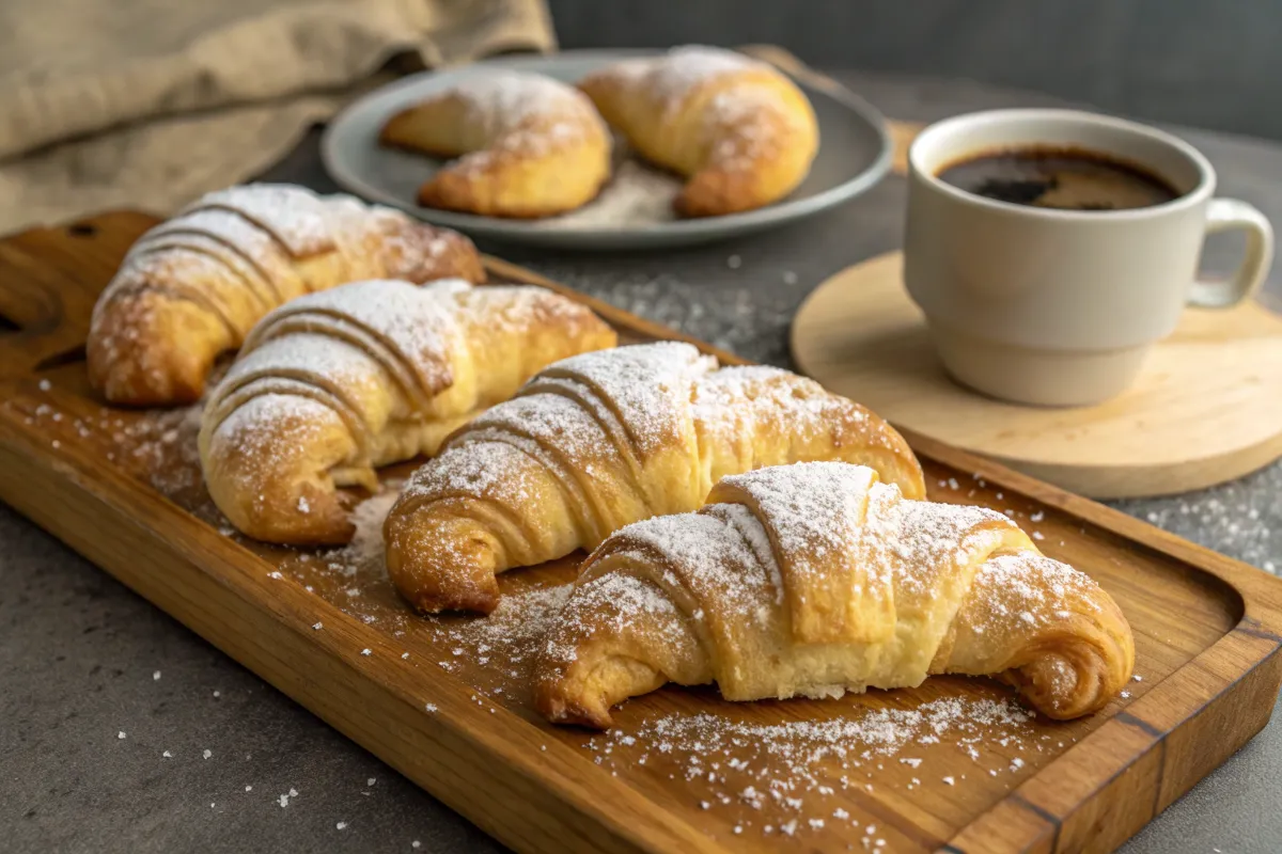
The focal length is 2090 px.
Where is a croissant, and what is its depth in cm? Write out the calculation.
Position in the image: (827, 601)
Opposite edges: (565, 605), (1114, 605)
Span in the image = 1114 − 565 = 549 px
Physical span ≈ 12.3 cm
Depth = focal length × physical span ÷ span in the image = 2090 × 12.3 ÷ 549 = 46.8 cm
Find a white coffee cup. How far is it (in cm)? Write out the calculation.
Position in the image: (1063, 258)
Opposite edges: (904, 269), (1270, 246)
Span in the image = √((1270 − 904)² + (269 − 246)²) = 367 px
Physical span ≈ 10.2 cm
Depth = focal length × physical span ÷ span in the image = 2090 × 10.2 ÷ 367 = 58.1 cm
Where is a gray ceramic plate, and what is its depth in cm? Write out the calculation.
Position in the image: (405, 169)
Opposite edges: (321, 149), (882, 173)
Span in the image = √((882 − 321)² + (173 − 149)²) = 562 px
Physical span ≈ 20.7 cm
Depth = focal length × physical span ÷ span in the image = 2090 × 20.7 ÷ 562 = 77.0 cm
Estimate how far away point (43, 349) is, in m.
0.617
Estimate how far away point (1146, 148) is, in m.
0.600
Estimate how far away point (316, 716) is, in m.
0.498
